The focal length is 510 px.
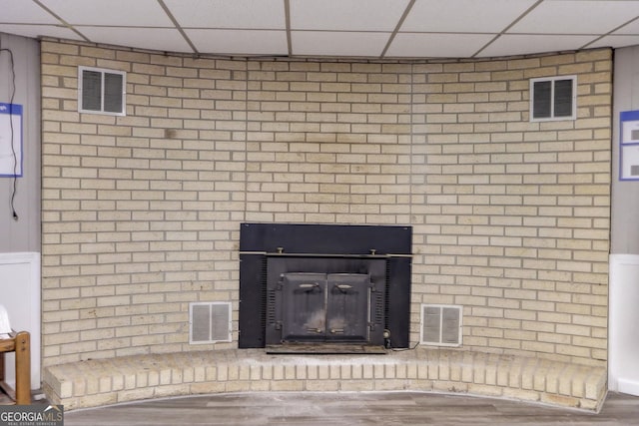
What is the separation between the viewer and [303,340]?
3736 mm

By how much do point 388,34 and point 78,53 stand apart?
2102 mm

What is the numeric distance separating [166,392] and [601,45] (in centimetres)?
371

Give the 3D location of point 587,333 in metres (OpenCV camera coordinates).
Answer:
(1.86, 0.84, 3.55)

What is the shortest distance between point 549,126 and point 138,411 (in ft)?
11.0

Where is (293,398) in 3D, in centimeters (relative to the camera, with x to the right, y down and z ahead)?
(-18, 123, 339)

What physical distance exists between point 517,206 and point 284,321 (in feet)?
6.23

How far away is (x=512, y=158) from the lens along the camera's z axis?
147 inches

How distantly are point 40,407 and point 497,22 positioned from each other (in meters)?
3.51

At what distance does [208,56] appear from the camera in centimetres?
379

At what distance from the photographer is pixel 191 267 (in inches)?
149

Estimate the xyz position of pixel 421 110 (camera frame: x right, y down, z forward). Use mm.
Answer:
(772, -775, 3859)

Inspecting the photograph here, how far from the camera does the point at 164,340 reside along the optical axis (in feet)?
12.3

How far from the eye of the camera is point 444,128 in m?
3.84

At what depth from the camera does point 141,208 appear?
368 cm

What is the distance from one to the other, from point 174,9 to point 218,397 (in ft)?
7.97

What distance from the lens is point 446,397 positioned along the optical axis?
344 cm

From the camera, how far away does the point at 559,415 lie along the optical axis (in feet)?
10.4
